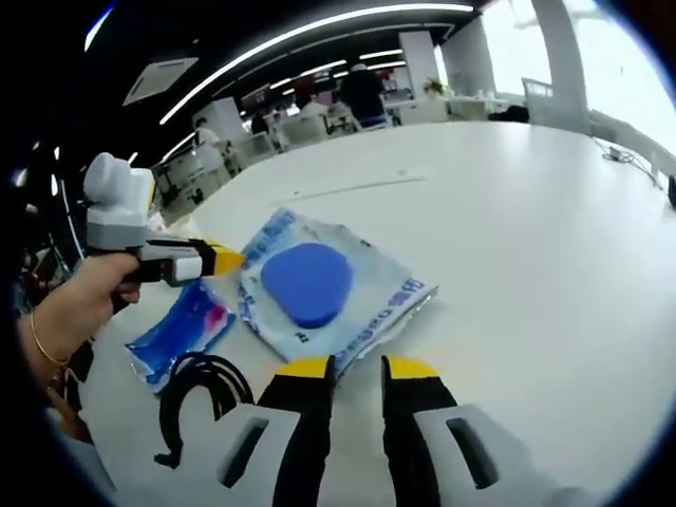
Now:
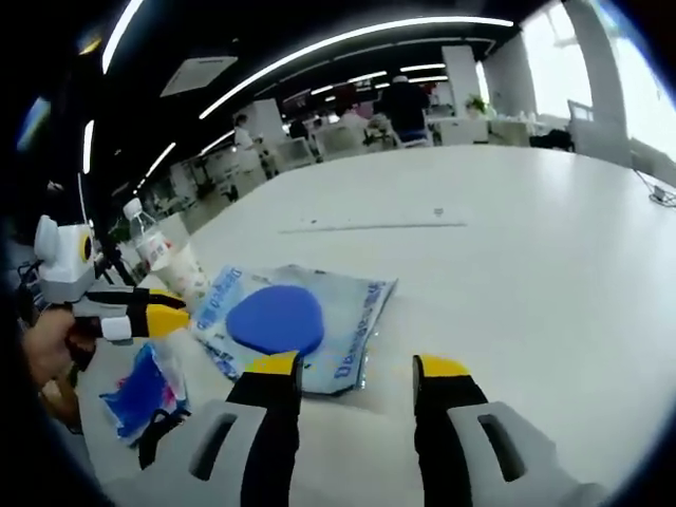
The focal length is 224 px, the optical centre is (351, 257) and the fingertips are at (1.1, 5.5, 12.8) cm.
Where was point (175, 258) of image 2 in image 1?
[182, 229]
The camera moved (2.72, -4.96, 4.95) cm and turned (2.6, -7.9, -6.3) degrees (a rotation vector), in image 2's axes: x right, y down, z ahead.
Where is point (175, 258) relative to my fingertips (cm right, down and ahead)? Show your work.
Match in image 1: (182, 229)
Lens distortion: too large to triangulate
Depth: about 19.9 cm
Right of the camera: about -20.2 cm
Down from the camera: about 0.1 cm
From the fingertips = (right, down, depth) - fingertips = (-20.2, 0.1, 19.9) - (1.1, 5.5, 12.8) = (-21.3, -5.4, 7.1) cm
If I closed now, would that point be between the fingertips? no
